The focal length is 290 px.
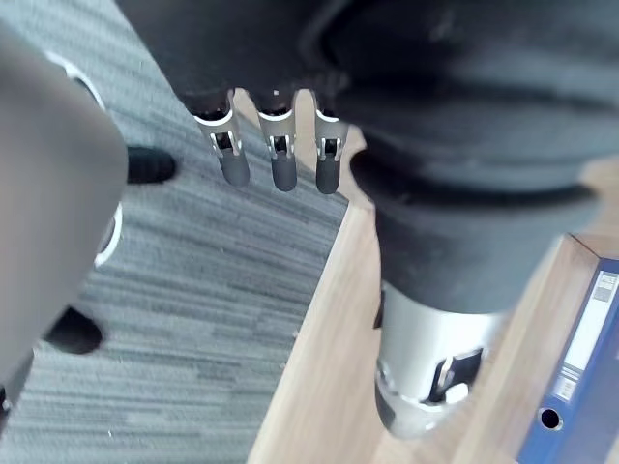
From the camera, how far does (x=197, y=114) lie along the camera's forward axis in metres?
0.10

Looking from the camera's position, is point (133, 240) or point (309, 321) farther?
point (309, 321)

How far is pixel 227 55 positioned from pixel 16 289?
6.29 inches

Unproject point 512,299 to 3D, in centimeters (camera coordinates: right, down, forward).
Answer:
(4.1, 1.2, 6.2)

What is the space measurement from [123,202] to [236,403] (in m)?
0.52

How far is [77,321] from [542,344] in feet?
2.39

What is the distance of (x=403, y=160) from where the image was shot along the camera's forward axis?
44 millimetres

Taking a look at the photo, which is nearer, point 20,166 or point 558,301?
point 20,166

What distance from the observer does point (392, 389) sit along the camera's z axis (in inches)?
3.02

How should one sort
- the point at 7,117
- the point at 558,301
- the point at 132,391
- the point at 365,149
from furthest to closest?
1. the point at 132,391
2. the point at 558,301
3. the point at 7,117
4. the point at 365,149

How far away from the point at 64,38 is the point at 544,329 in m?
0.81

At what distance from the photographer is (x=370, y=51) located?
39 mm

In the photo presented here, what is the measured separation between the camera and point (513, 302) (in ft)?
0.21

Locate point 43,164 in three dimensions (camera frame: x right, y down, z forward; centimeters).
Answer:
(-12.7, -3.5, 13.5)

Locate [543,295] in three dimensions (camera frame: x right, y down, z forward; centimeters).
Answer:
(26.7, 6.6, 34.8)

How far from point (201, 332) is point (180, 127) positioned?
1.377 feet

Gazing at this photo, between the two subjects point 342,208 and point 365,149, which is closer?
point 365,149

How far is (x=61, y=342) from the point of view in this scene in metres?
0.51

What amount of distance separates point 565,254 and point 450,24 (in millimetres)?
418

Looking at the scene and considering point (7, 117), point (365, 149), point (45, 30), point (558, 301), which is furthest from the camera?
point (45, 30)

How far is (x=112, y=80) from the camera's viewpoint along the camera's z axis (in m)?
0.50

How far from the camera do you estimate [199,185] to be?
1.914 ft

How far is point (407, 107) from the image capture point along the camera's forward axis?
0.168 feet
